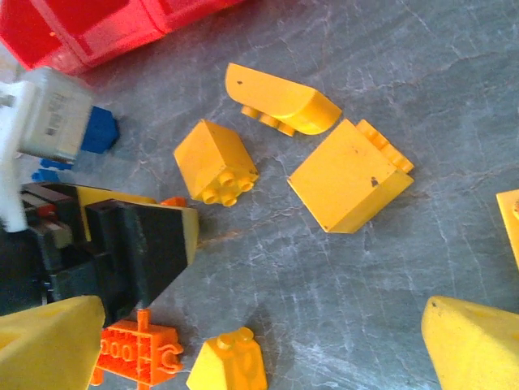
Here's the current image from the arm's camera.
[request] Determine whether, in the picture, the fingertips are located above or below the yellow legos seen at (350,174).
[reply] below
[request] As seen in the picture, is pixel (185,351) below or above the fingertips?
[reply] below
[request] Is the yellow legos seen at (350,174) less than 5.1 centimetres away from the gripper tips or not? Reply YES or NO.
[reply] NO
